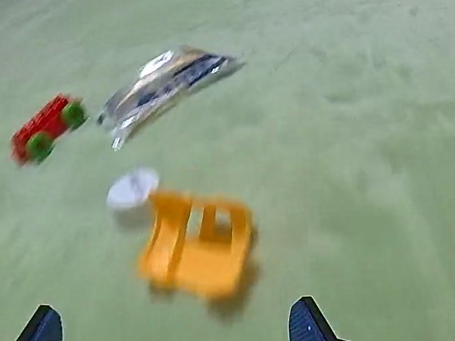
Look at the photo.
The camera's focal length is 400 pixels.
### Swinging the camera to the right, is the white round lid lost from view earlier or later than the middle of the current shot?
Earlier.

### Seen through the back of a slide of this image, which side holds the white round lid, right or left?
Right.

